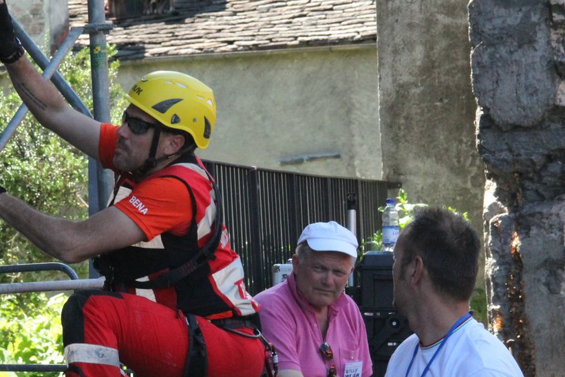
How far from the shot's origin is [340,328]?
11649 millimetres

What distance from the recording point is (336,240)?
443 inches

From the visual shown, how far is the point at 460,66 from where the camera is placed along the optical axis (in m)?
32.2

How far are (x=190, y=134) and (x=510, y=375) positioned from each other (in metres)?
2.47

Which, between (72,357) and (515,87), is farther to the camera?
(515,87)

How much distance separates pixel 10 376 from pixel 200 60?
11888 mm

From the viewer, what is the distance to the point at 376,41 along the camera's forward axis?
37.6 meters

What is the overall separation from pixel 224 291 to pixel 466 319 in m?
1.87

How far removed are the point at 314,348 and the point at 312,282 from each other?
310 mm

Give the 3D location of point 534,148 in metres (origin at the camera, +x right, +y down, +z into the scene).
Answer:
(1.48, -0.24, 15.58)

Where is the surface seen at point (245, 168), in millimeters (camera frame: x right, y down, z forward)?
(-277, -151, 19737)

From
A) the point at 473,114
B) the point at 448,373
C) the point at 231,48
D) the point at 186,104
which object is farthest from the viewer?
the point at 231,48

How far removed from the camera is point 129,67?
4018cm

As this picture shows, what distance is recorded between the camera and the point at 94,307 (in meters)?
8.07

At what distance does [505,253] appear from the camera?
15714 mm

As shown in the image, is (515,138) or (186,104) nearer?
(186,104)

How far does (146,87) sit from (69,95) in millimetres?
1613

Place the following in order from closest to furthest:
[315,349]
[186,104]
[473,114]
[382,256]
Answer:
[186,104]
[315,349]
[382,256]
[473,114]

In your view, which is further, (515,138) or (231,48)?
(231,48)

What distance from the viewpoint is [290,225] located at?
70.9 feet

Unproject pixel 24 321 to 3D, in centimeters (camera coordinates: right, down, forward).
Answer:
(-307, 159, 3141)

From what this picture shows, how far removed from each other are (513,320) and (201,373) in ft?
23.7

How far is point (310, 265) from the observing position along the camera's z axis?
11.3 m
